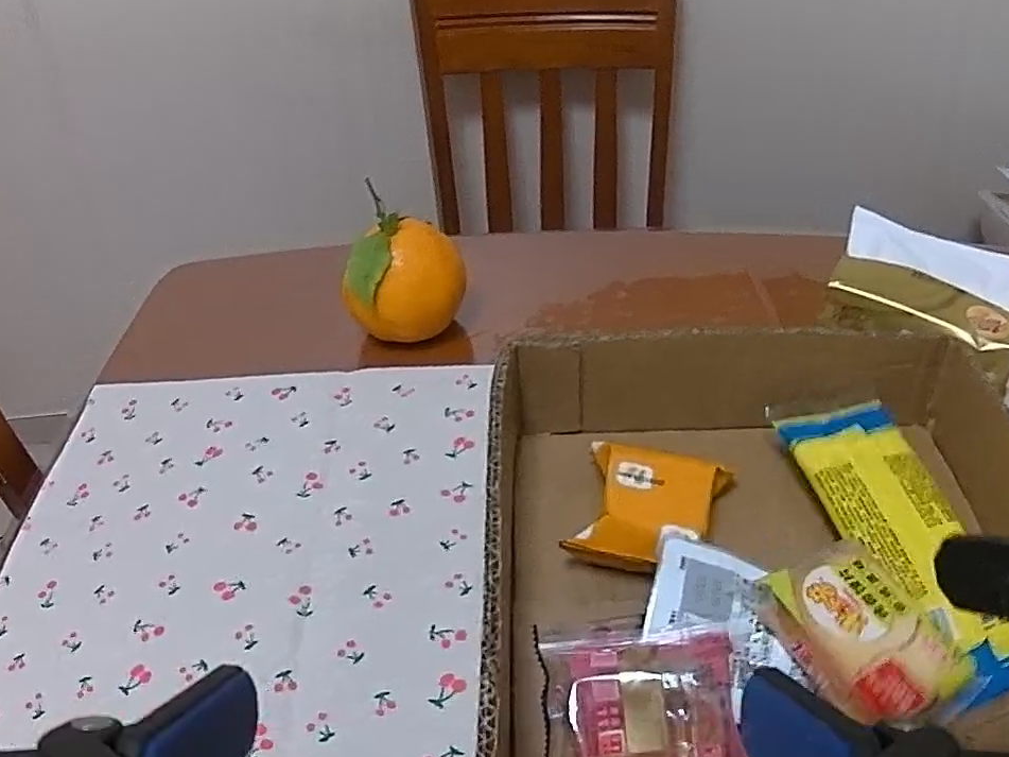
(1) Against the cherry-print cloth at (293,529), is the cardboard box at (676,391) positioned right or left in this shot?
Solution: right
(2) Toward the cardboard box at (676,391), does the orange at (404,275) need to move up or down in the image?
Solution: down
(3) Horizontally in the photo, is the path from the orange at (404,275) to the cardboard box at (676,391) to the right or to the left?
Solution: right
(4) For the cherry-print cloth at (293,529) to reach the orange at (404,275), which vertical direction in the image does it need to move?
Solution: up
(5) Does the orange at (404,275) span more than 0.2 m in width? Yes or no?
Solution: No
